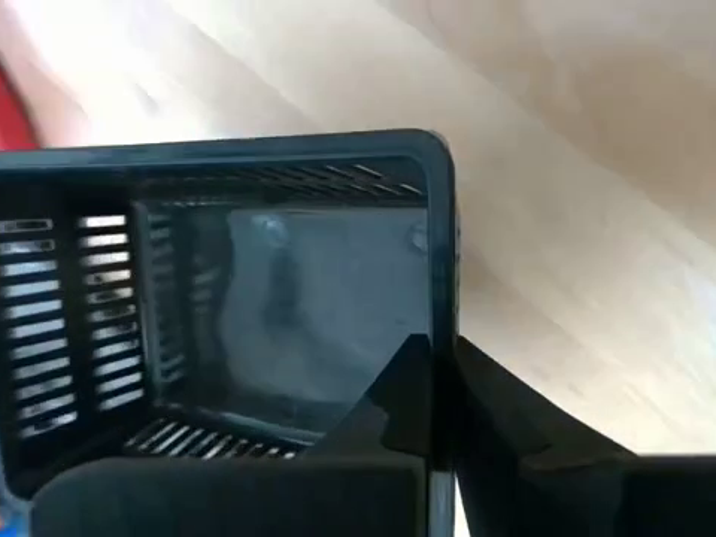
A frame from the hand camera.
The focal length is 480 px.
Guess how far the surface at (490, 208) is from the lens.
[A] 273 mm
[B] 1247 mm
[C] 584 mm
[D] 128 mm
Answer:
[D]
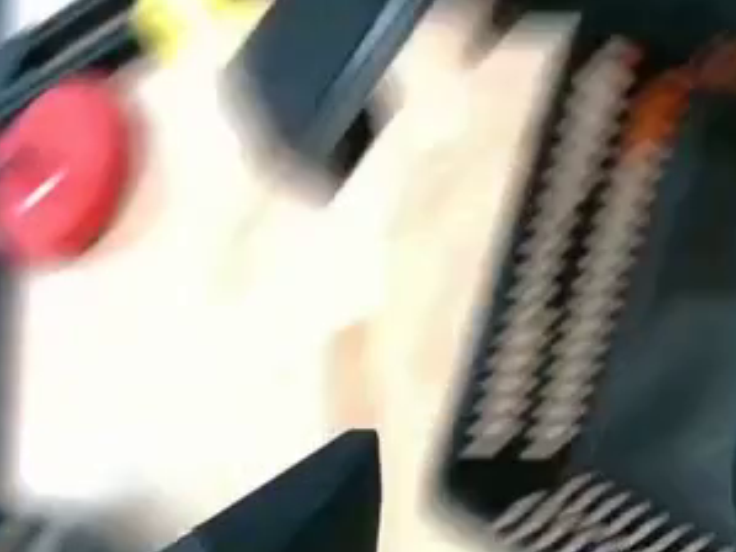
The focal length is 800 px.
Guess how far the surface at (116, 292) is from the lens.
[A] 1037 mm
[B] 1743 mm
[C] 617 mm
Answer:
[C]
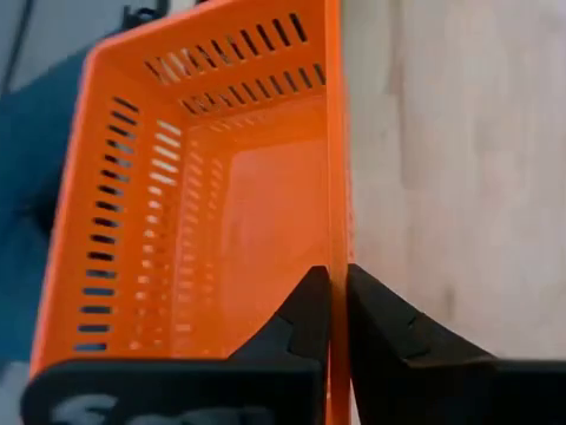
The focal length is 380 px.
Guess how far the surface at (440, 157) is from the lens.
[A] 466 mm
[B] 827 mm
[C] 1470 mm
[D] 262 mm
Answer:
[D]
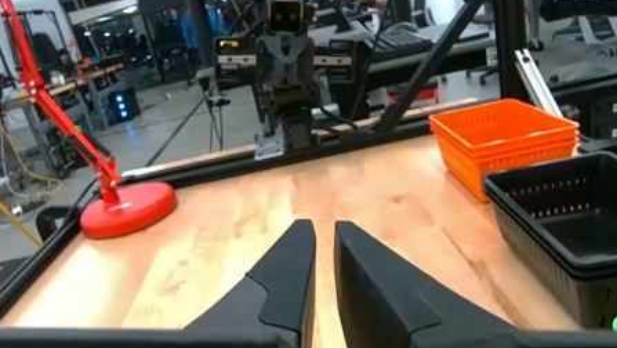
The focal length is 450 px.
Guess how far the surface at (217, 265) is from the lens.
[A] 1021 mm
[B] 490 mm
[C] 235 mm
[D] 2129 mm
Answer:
[B]
